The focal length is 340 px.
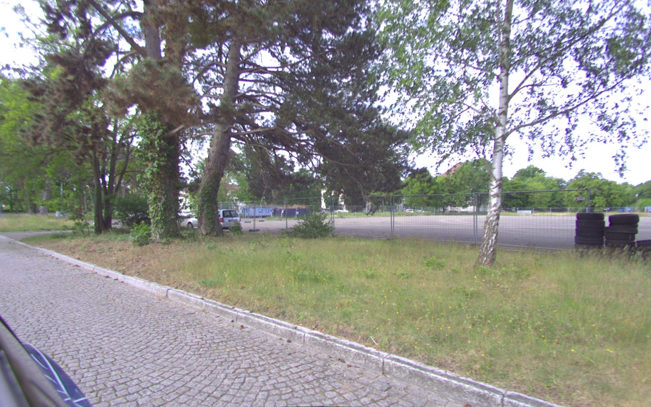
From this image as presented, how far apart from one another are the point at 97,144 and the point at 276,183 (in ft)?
30.0

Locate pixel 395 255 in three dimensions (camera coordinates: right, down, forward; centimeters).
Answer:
(196, 136, 887)

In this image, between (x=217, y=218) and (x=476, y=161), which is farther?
(x=217, y=218)

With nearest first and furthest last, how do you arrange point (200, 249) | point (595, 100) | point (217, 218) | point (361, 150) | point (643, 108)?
point (643, 108) → point (595, 100) → point (200, 249) → point (361, 150) → point (217, 218)

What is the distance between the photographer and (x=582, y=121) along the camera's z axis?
302 inches

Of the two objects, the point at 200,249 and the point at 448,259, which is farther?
the point at 200,249

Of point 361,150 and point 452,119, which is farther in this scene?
point 361,150

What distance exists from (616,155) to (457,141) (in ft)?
10.3

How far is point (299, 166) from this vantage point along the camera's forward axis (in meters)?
21.9

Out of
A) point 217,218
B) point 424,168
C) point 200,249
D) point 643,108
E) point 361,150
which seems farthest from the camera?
point 217,218

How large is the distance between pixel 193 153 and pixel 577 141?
17257 mm

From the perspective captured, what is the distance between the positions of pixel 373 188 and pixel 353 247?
153 inches

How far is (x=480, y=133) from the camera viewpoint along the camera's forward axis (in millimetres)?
7503

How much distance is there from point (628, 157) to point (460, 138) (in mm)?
3081

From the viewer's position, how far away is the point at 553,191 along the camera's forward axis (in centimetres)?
1051

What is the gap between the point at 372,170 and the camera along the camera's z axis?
1227cm

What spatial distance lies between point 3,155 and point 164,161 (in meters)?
13.0

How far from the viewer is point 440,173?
792 centimetres

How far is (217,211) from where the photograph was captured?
13516mm

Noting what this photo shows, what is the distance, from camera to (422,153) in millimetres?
6695

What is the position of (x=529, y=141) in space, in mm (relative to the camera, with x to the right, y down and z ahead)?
(4503, -1271, 7273)

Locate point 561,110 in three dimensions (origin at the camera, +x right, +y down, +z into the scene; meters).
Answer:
(5.01, -1.85, 7.03)

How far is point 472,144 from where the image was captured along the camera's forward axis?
26.9 feet
